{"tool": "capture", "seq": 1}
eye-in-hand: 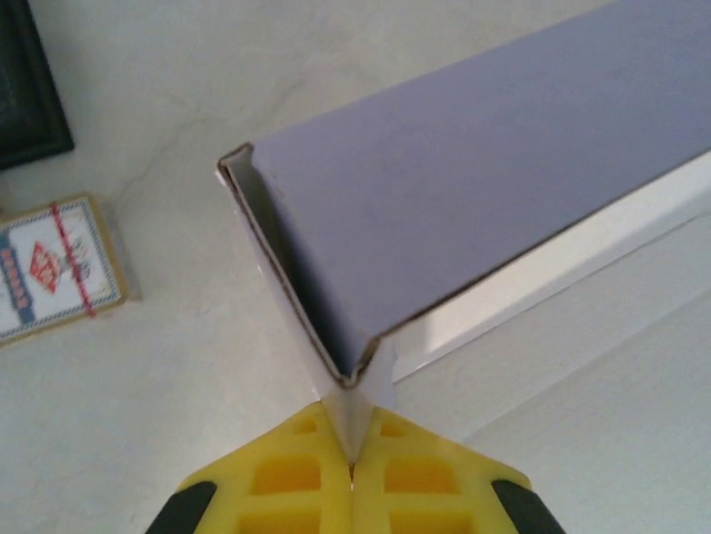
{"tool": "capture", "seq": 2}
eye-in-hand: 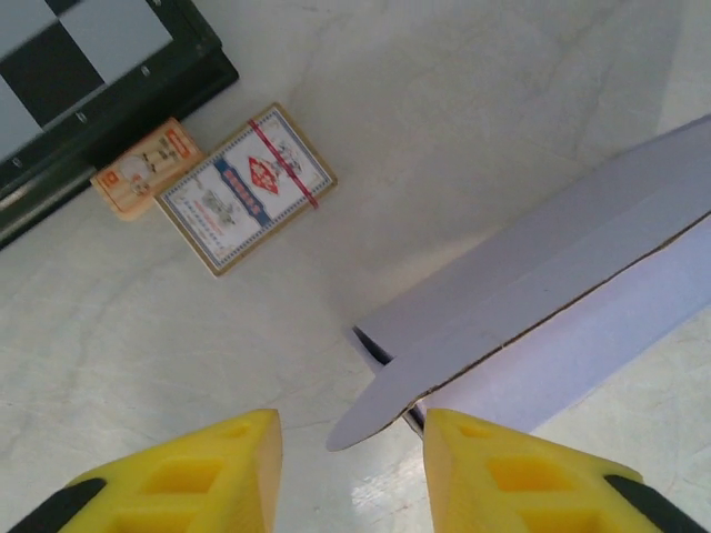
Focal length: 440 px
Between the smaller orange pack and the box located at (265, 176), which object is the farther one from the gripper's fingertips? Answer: The smaller orange pack
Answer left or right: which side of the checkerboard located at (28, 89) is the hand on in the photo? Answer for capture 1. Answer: Right
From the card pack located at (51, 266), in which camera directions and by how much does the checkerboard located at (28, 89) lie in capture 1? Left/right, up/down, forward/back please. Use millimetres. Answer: 9mm left, 84mm up, 3mm back
